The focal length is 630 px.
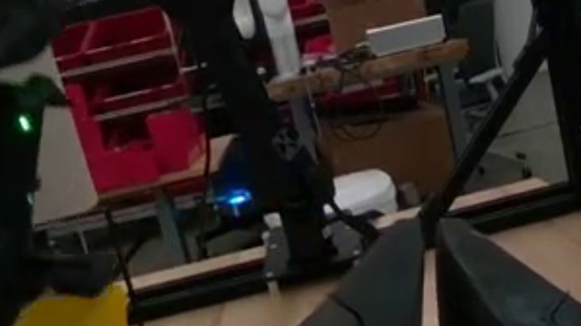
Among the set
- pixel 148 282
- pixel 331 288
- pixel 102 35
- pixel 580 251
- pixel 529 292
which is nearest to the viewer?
pixel 529 292

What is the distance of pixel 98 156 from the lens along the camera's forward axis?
219.4cm

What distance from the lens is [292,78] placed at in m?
2.220

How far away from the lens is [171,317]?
801mm

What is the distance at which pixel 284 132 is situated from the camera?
73.7 cm

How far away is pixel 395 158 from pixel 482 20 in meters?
1.305

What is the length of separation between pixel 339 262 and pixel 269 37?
60.77 inches

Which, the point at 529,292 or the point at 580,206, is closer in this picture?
the point at 529,292

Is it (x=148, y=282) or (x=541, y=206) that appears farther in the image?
(x=148, y=282)

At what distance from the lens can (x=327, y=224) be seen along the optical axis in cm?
80.9

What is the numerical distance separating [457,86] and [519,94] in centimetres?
176.7

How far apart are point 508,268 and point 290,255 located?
2.448 ft

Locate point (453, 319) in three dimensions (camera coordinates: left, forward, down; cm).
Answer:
(-2.4, 8.9, 2.3)

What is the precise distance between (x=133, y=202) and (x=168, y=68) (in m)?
1.682

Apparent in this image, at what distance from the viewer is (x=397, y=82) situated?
2655mm

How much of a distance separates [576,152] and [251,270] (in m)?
0.447

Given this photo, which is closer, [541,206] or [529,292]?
[529,292]

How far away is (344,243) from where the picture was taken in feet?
2.692

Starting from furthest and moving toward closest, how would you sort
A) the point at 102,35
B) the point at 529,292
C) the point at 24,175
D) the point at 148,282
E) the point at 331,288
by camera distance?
the point at 102,35 > the point at 148,282 > the point at 331,288 > the point at 24,175 > the point at 529,292

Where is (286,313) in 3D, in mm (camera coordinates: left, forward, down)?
(2, 724, 170)

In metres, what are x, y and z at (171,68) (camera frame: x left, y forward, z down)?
(0.650, 3.656, -0.533)

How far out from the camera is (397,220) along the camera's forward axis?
0.898 meters

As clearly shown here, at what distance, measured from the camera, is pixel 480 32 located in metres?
3.389
